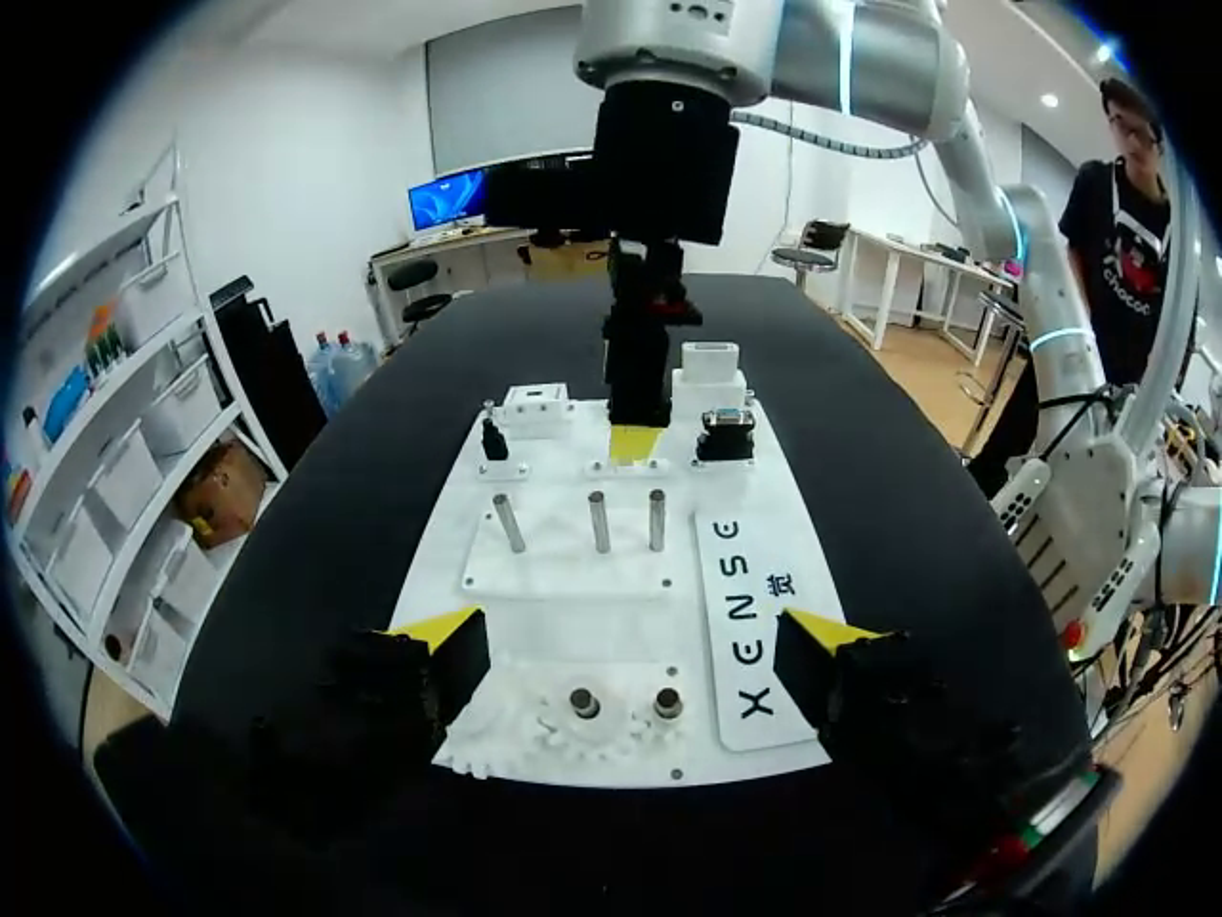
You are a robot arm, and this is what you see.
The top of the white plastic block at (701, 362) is 61 millimeters above the work surface.
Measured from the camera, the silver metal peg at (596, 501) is 200 millimeters away.
